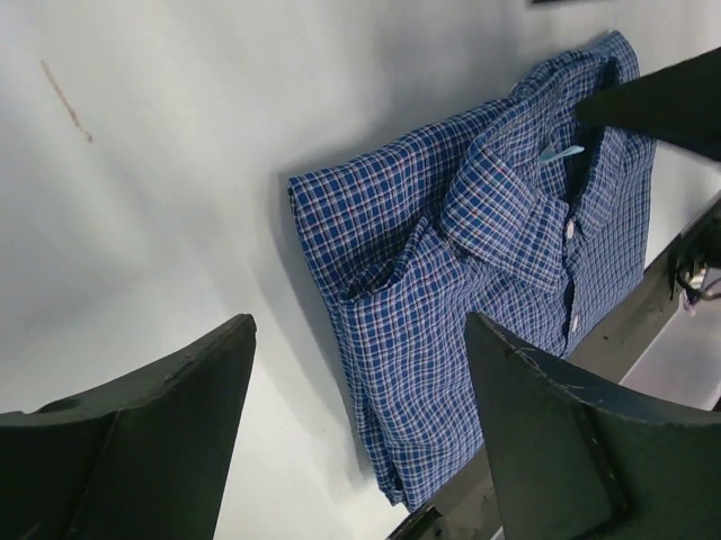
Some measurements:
Between the spot at pixel 629,392 and the spot at pixel 459,78, which is at greater depth?
Answer: The spot at pixel 459,78, I'd say.
Between the spot at pixel 103,205 and the spot at pixel 229,223, which is at greater depth?
Answer: The spot at pixel 229,223, I'd say.
Between the spot at pixel 510,42 and the spot at pixel 167,330, which is at greater depth?
Answer: The spot at pixel 510,42, I'd say.
Give the depth of the spot at pixel 245,183 relative to the camera.
Answer: About 18.4 centimeters.
